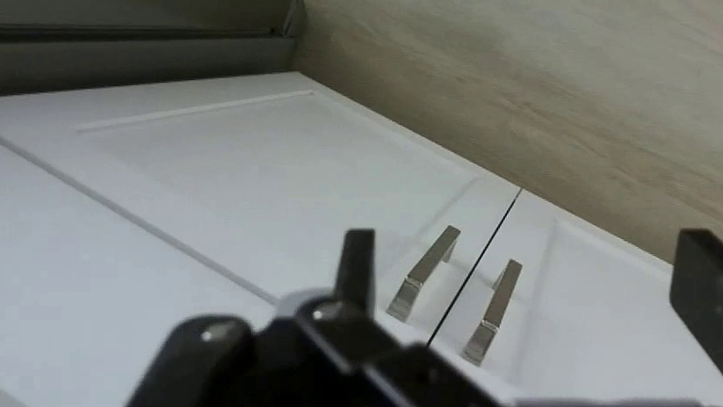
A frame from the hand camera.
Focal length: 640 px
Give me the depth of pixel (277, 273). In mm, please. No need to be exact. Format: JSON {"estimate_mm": 486}
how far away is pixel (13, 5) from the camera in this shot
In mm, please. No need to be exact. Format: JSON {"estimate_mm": 569}
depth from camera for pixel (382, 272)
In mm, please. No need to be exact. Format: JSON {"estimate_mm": 549}
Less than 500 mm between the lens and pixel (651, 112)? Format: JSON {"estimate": false}
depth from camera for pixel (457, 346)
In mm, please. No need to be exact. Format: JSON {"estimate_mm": 486}
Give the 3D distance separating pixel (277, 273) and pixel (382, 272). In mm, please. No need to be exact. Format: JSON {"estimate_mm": 102}
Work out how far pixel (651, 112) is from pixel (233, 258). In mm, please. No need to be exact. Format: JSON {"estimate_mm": 685}
